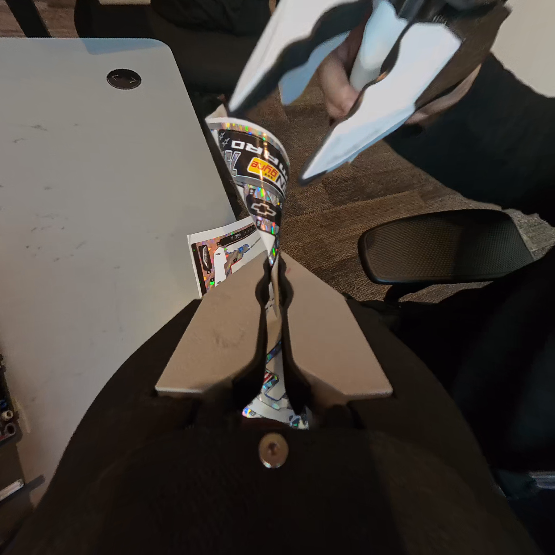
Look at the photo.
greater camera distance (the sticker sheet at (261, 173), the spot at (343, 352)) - The sticker sheet at (261, 173)
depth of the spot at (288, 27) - 116 millimeters
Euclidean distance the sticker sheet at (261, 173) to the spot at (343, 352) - 89 millimeters
